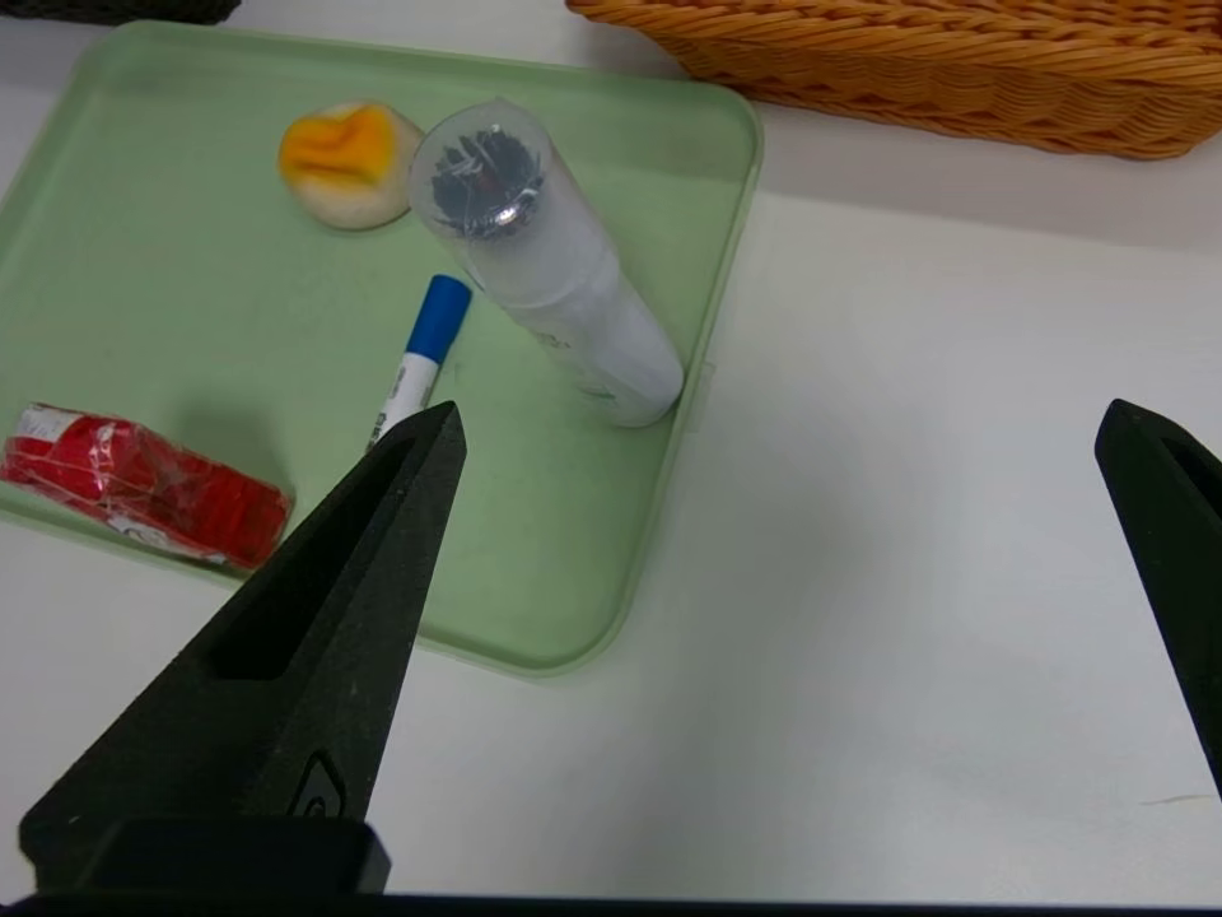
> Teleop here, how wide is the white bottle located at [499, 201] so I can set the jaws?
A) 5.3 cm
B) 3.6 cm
B
